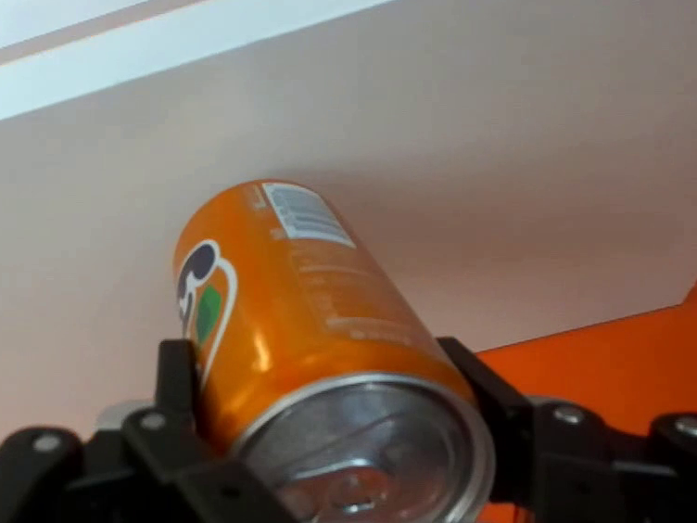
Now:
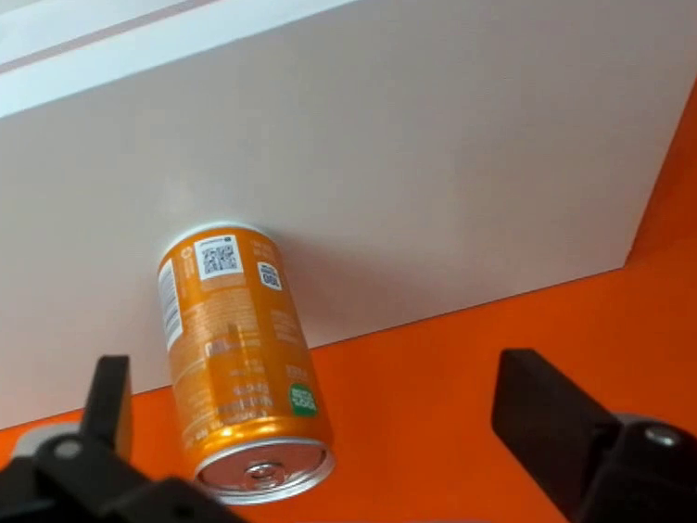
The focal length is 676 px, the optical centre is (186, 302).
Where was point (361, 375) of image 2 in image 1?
hidden
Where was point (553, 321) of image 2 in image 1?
[605, 365]
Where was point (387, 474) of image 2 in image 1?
out of view
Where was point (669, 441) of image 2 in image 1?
on the gripper
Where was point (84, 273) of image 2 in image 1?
[73, 311]
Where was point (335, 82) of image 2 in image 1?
[386, 96]
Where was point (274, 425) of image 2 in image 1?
moved
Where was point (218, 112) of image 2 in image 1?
[240, 130]
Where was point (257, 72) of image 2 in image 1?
[291, 83]
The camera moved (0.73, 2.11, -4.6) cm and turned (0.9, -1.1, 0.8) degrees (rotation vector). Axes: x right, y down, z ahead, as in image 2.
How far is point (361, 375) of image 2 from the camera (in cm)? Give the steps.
Same point in image 1: hidden, so can't triangulate
Depth ~ 36.4 cm
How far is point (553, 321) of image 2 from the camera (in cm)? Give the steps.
Same point in image 1: (605, 365)
Lens distortion: small
Corrected for the turn = (605, 365) rotated by (-0.9, 1.1, -0.8) degrees = (625, 371)
Disparity in x = 625 - 553 = 72 px
Pixels from centre = 625 - 186 = 439 px
Depth = (focal length * move right - pixels from centre * move ahead) / disparity = (676 * 0.73 - 439 * (-4.6)) / 72 = (493.48 - (-2019.4)) / 72 = 2512.88 / 72 = 34.9 cm
